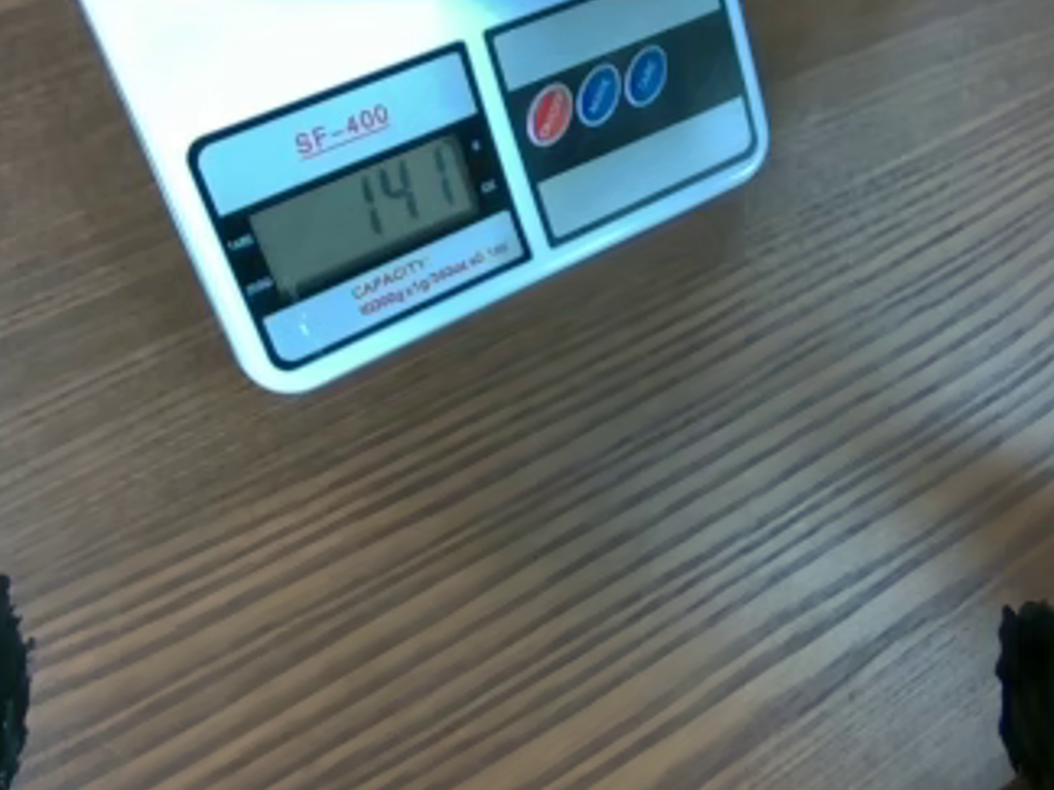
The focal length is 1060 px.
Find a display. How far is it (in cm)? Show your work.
Position in the image: (346, 225)
Edge pixels: (267, 258), (467, 169)
Apparent size = sqrt((467 - 267)**2 + (258 - 169)**2) = 219 px
True size ~ 5.0 cm
Distance = focal length * true size / apparent size = 1060 * 5.0 / 219 = 24.2 cm
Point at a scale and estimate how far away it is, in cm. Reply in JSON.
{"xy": [424, 125], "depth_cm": 24.4}
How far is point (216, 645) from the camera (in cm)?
25.2
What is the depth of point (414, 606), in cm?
27.2
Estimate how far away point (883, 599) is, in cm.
33.7
